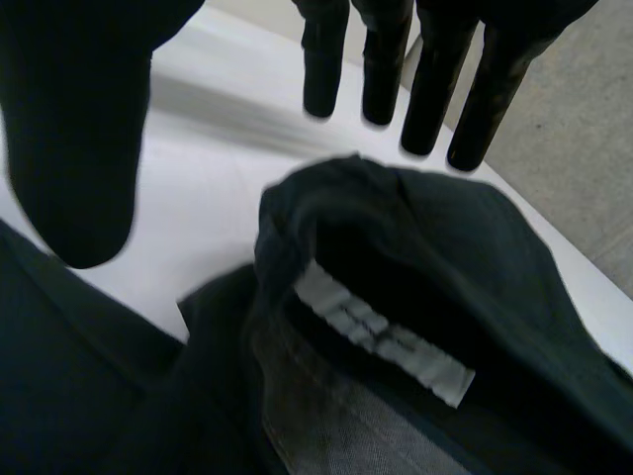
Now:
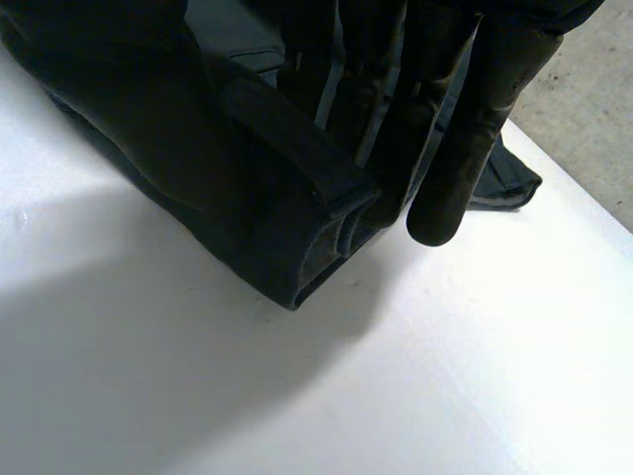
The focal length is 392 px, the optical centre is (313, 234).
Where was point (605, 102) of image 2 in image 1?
out of view
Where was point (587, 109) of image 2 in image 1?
out of view
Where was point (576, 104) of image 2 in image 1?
out of view
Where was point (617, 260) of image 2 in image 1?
out of view
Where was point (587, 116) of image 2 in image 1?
out of view
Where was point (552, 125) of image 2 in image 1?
out of view
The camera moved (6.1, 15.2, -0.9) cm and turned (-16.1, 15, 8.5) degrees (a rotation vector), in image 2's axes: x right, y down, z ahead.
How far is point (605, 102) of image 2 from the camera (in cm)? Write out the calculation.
In image 1: out of view, so can't triangulate
Estimated depth ≈ 52.3 cm
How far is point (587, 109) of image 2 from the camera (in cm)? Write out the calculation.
In image 1: out of view, so can't triangulate
Estimated depth ≈ 53.7 cm
